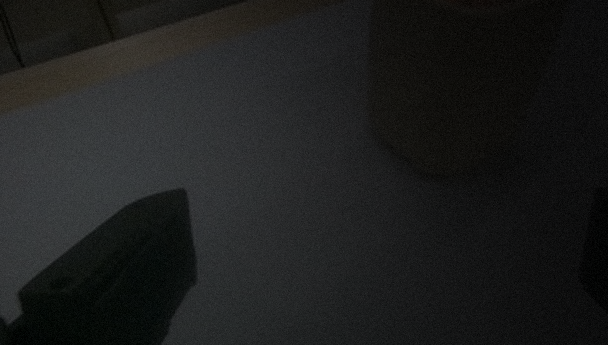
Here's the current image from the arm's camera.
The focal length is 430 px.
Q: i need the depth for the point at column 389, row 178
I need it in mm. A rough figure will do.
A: 262 mm
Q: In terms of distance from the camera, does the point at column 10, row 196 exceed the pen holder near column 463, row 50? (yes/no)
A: Yes
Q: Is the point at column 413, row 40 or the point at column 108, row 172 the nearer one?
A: The point at column 413, row 40
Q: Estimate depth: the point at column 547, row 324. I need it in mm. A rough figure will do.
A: 191 mm
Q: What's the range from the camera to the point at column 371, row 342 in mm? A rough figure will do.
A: 192 mm
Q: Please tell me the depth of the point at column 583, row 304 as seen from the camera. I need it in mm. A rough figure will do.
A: 196 mm
